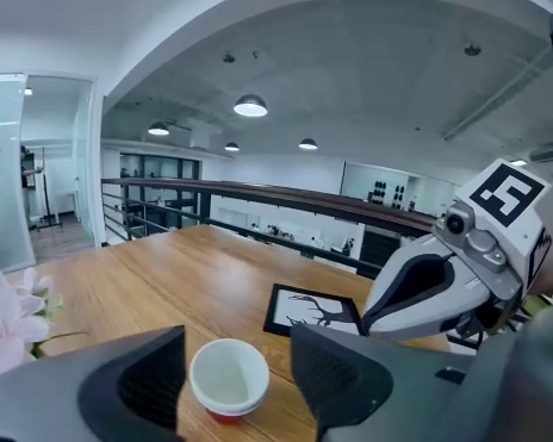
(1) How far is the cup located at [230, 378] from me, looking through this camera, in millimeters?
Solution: About 139 mm.
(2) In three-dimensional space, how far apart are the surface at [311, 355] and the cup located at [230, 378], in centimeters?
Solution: ~14 cm
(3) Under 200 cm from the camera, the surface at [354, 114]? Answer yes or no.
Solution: no
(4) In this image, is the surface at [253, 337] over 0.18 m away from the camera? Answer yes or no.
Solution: yes
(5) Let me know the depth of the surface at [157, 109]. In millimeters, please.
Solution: It's 3807 mm away.
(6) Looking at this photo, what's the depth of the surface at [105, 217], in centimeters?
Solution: 211 cm, roughly.
